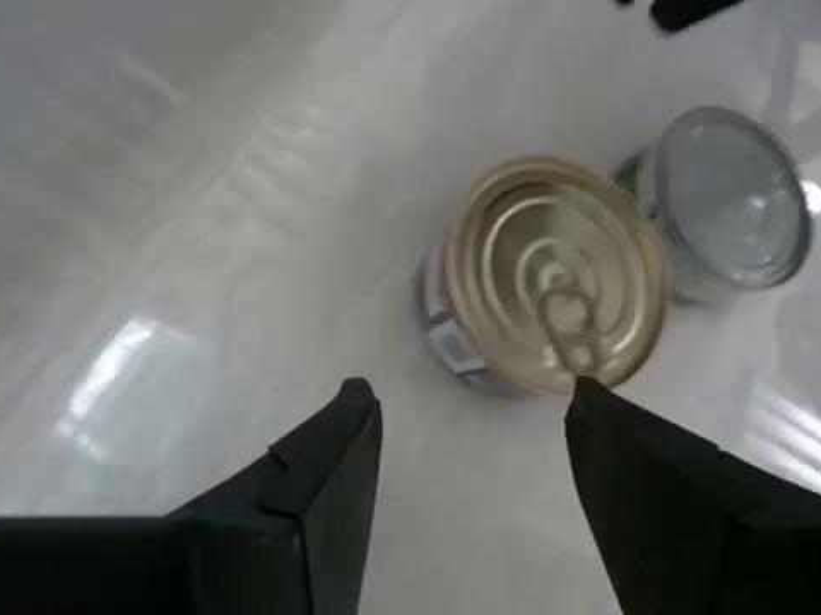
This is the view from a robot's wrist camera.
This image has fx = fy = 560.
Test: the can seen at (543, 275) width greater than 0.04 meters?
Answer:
yes
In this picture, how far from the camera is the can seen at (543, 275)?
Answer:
~18.7 centimeters
